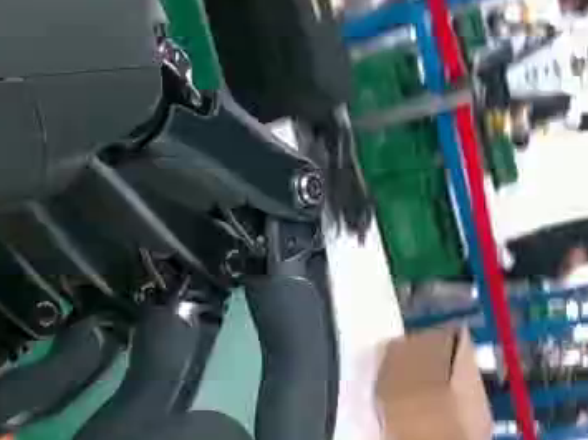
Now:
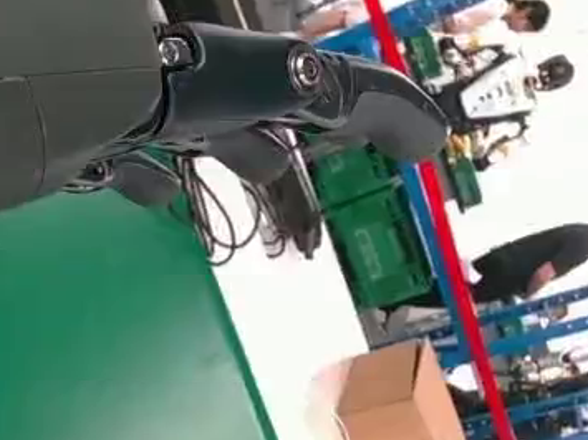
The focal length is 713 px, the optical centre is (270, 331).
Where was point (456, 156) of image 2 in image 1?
[495, 132]
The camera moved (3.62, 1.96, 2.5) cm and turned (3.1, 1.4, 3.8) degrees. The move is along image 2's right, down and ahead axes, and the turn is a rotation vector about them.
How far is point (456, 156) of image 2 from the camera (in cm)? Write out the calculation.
In image 1: (495, 132)
Lens distortion: small
Corrected for the turn = (495, 132) rotated by (-3.1, -1.4, -3.8) degrees = (461, 161)
Shift in x = 461 - 456 = 5 px, too small to triangulate
Estimated depth ≈ 315.1 cm
